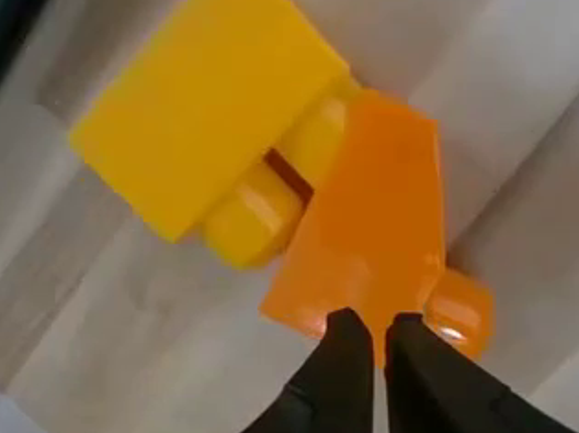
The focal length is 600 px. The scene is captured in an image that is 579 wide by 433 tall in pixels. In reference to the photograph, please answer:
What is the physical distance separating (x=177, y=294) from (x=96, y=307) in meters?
0.029

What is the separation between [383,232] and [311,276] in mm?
21

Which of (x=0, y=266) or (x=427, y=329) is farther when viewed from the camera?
(x=0, y=266)

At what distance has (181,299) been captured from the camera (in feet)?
0.627

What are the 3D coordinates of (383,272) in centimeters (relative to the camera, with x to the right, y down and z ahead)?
(2.3, 1.4, 14.3)

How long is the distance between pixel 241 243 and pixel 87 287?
70 mm

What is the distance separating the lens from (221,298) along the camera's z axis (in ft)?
0.618

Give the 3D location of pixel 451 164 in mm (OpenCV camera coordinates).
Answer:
(46, -15, 166)

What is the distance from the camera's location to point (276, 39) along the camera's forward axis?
0.443 ft

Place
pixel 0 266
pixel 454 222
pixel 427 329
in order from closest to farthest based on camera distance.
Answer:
1. pixel 427 329
2. pixel 454 222
3. pixel 0 266

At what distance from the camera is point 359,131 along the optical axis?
139 millimetres

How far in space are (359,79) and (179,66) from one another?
0.051m

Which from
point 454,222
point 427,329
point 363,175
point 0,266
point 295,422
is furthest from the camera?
point 0,266

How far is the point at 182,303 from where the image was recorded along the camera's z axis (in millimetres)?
191

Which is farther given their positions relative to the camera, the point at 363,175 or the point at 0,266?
the point at 0,266

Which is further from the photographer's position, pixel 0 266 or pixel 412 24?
pixel 0 266

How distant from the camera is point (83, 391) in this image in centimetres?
20.6

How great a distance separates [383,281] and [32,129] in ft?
0.384

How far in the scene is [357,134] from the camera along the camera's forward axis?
13.9 centimetres

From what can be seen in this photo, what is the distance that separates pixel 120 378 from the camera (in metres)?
0.202

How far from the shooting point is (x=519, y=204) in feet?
0.541

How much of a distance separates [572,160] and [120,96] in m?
0.119

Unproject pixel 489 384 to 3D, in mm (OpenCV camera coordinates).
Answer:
(26, 21, 74)
